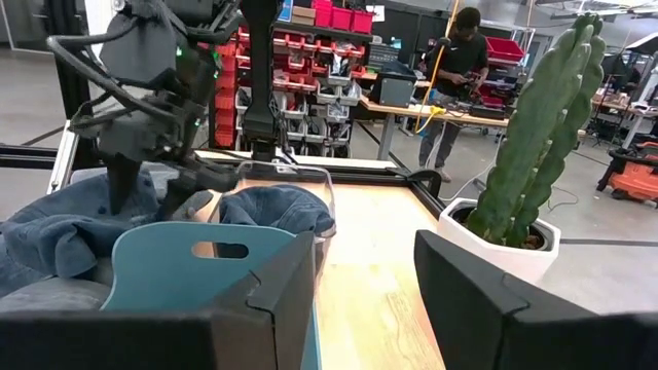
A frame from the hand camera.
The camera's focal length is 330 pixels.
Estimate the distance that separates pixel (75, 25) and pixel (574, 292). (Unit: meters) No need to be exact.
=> Approximately 2.59 meters.
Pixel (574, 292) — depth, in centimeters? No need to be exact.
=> About 201 centimeters.
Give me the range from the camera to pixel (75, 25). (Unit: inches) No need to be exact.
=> The depth is 23 inches.
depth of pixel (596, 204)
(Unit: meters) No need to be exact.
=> It's about 3.34 meters away.
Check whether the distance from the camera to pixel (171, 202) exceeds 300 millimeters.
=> Yes.
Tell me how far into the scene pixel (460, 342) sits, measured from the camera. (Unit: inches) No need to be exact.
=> Approximately 3 inches.
